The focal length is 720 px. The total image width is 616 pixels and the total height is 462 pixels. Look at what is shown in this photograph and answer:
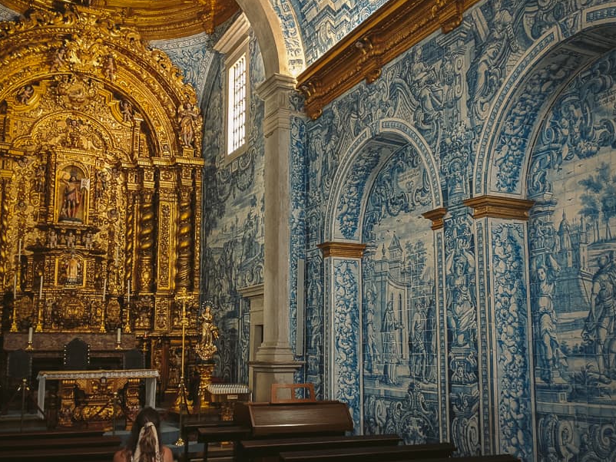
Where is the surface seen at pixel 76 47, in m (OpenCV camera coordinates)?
(-5.63, -4.48, 17.50)

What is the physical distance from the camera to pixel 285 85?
1290 centimetres

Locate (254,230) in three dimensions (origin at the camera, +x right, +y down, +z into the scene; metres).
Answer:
(-1.15, -0.01, 15.49)

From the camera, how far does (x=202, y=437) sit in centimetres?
891

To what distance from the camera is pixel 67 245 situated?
56.1 ft

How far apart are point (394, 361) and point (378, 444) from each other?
3186 millimetres

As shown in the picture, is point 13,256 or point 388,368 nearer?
point 388,368

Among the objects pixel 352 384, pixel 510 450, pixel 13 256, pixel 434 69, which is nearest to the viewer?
pixel 510 450

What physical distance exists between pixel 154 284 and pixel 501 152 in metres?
11.5

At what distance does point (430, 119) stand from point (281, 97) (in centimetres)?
393

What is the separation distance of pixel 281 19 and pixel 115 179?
728 centimetres

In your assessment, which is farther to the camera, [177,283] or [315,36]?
[177,283]

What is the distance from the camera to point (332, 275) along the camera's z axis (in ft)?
38.9

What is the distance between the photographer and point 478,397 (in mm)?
8412

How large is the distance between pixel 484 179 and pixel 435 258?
1347mm

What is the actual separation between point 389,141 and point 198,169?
870cm

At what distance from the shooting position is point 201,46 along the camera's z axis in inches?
745

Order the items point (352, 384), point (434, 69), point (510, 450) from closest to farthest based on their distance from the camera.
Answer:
point (510, 450)
point (434, 69)
point (352, 384)

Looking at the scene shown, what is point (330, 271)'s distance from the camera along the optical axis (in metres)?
11.9

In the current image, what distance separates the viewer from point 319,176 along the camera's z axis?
12577mm

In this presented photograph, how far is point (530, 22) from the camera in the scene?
8.12 metres

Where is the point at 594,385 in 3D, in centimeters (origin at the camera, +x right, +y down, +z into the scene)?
(304, 164, 764)
